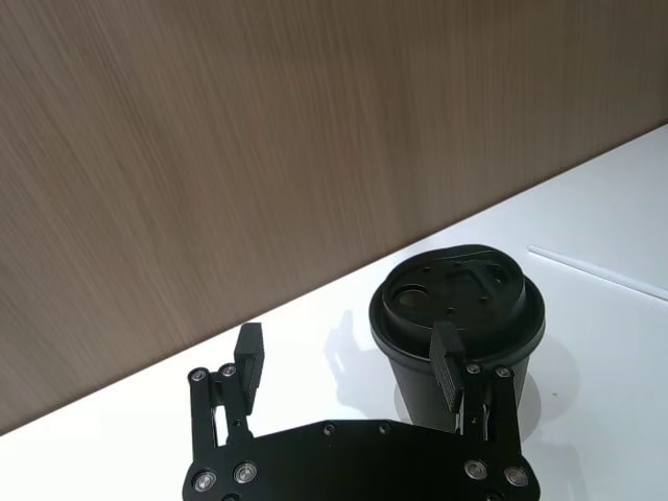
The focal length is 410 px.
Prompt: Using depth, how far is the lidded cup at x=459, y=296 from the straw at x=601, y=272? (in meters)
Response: approx. 0.227 m

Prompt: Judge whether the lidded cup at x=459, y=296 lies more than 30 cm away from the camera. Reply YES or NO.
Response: NO

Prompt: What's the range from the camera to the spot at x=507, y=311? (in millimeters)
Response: approx. 184 mm

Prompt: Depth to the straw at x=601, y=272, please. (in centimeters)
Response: approx. 35.2 cm

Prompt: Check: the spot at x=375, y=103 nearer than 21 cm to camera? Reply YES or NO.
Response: NO

